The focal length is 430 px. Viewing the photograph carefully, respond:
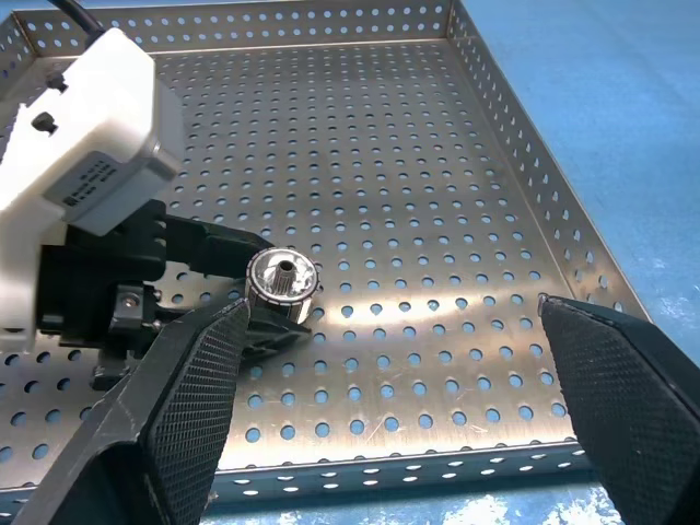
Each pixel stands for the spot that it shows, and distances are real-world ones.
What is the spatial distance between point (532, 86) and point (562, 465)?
1.110 feet

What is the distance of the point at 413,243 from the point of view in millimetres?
269

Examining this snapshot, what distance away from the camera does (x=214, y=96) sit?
0.38 m

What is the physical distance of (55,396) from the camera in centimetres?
20.6

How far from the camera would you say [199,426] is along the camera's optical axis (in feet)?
0.24

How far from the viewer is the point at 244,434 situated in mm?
194

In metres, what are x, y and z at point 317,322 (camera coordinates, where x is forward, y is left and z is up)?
(0.233, 0.014, -0.032)

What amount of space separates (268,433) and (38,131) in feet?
0.48

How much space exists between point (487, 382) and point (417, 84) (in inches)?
11.36

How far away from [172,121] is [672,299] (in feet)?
0.88

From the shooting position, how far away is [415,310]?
23.7 centimetres

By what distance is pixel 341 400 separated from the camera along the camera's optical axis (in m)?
0.20

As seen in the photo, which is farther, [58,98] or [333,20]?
[333,20]

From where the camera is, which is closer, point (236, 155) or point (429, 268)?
point (429, 268)

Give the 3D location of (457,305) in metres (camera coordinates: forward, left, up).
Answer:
(0.240, -0.063, -0.024)

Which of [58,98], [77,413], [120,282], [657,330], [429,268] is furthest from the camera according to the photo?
[429,268]

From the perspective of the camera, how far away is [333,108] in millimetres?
375

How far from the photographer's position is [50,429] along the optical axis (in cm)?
19.7

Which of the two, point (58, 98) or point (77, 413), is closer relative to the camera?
point (58, 98)

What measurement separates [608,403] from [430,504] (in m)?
0.12

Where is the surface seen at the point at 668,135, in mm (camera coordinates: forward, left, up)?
(343, -259, 101)

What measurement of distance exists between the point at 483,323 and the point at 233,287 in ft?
0.46

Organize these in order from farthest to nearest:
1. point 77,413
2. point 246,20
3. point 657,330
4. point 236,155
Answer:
point 246,20
point 236,155
point 77,413
point 657,330
